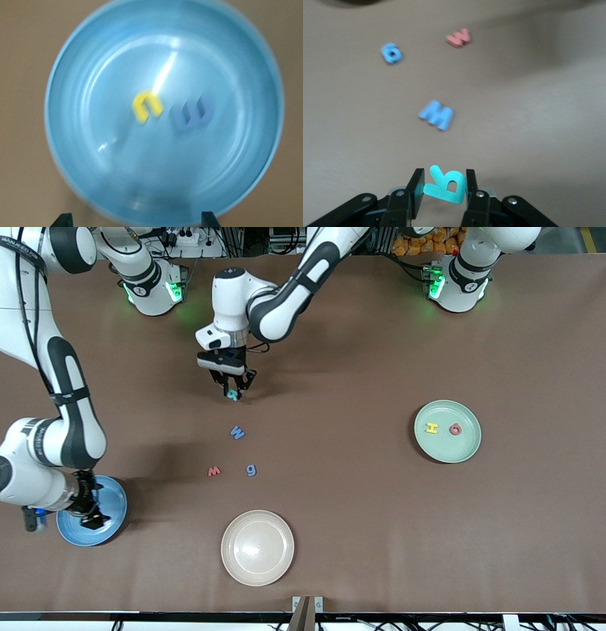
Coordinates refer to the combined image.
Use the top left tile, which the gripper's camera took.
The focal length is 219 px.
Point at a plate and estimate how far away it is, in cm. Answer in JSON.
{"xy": [78, 84], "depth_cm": 19.4}
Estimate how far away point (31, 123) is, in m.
0.209
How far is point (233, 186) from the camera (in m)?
0.196
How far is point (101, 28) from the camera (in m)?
0.179
